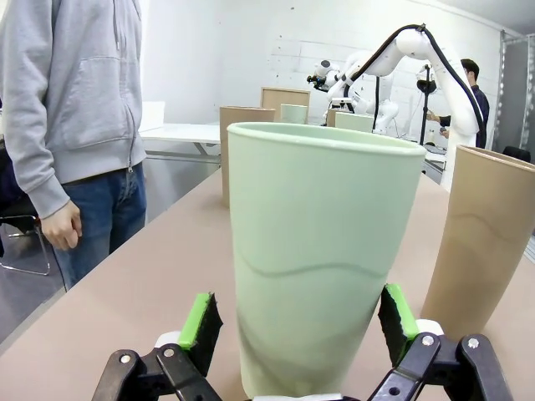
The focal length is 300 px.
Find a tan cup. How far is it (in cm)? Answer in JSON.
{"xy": [489, 227], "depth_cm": 17.3}
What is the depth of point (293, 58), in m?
3.341
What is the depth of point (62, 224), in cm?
50.7
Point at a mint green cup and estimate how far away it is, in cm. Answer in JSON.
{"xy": [322, 195], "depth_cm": 8.8}
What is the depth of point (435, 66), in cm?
85.5
